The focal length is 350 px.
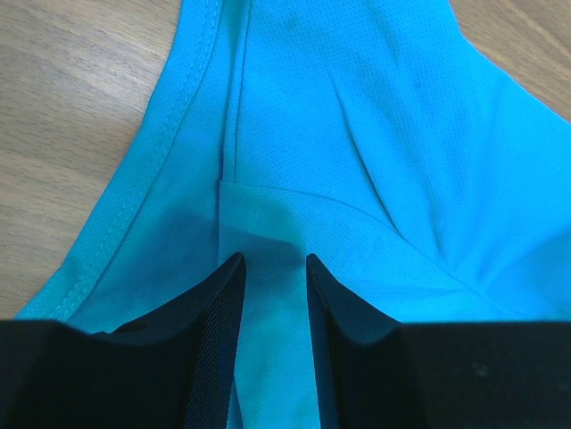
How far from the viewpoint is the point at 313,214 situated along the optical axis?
15.1 cm

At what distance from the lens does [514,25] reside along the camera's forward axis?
0.165 metres

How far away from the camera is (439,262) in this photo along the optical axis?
6.85 inches

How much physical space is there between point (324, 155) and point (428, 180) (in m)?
0.052

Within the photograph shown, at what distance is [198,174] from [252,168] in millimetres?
22

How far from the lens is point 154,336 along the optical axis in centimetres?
6.6

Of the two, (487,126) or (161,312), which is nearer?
(161,312)

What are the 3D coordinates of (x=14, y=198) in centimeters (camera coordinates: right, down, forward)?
(-9.9, -0.7, 12.5)

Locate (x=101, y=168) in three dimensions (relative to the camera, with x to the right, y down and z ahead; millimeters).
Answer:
(-70, -19, 131)

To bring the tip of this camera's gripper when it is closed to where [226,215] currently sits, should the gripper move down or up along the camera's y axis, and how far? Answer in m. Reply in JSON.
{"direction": "up", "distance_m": 0.020}

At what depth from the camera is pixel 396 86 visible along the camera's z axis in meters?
0.147

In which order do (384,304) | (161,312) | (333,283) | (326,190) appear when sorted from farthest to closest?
(384,304) → (326,190) → (333,283) → (161,312)

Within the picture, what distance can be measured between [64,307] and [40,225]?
3.3cm

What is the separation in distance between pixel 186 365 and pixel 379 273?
11.8 centimetres

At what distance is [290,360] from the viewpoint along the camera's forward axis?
0.166m

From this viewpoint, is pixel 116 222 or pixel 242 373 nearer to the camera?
pixel 116 222

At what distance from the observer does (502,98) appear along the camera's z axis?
0.166m

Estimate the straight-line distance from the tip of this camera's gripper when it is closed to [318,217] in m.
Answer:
0.028

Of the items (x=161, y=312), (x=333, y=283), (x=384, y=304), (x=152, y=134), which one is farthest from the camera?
(x=384, y=304)

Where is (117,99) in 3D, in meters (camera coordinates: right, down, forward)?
(-0.063, -0.044, 0.127)

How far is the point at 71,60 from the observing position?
0.120 meters

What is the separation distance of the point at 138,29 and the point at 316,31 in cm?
6.5

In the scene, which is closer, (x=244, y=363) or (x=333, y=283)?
(x=333, y=283)

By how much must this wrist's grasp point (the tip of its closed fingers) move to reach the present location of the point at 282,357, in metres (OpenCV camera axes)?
(0.004, 0.046, 0.015)

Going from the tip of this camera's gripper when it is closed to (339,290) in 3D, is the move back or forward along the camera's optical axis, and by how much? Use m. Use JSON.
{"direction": "back", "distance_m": 0.047}

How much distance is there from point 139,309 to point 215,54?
0.107m

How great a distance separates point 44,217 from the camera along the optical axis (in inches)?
5.09
